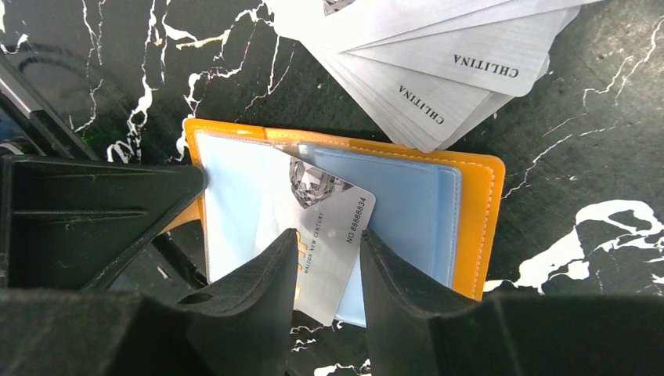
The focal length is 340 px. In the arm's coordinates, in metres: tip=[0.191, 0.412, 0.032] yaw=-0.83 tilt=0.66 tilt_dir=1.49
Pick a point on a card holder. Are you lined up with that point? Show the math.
Card holder: pixel (413, 187)
Spot straight below the gripper: (336, 226)
Offset right in the picture: about 0.034 m
Offset up in the picture: about 0.025 m
Picture right, in the arm's axes = (cos(yaw), sin(yaw)) = (cos(-0.83), sin(-0.83)) = (0.675, -0.738)
Picture up, in the arm's axes = (-sin(yaw), cos(yaw)) = (0.738, 0.675)
Move = offset right * picture right + offset up * picture up = 0.034 * (0.675, -0.738) + 0.025 * (0.738, 0.675) = (0.041, -0.008) m
Goal = tip + move = (0.191, 0.412) + (0.041, -0.008) = (0.232, 0.404) m
Distance to move = sqrt(0.041^2 + (-0.008)^2) = 0.042 m
Lined up (within 0.02 m)? 0.042 >= 0.02, so no
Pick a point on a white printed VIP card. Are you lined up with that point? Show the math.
White printed VIP card: pixel (312, 203)
Spot straight below the gripper: (336, 226)
Offset right in the picture: about -0.012 m
Offset up in the picture: about 0.009 m
Picture right, in the arm's axes = (cos(yaw), sin(yaw)) = (cos(-0.83), sin(-0.83)) = (0.675, -0.738)
Picture up, in the arm's axes = (-sin(yaw), cos(yaw)) = (0.738, 0.675)
Move = offset right * picture right + offset up * picture up = -0.012 * (0.675, -0.738) + 0.009 * (0.738, 0.675) = (-0.001, 0.015) m
Goal = tip + move = (0.191, 0.412) + (-0.001, 0.015) = (0.190, 0.427) m
Distance to move = sqrt((-0.001)^2 + 0.015^2) = 0.015 m
Lined up (within 0.02 m)? 0.015 < 0.02, so yes
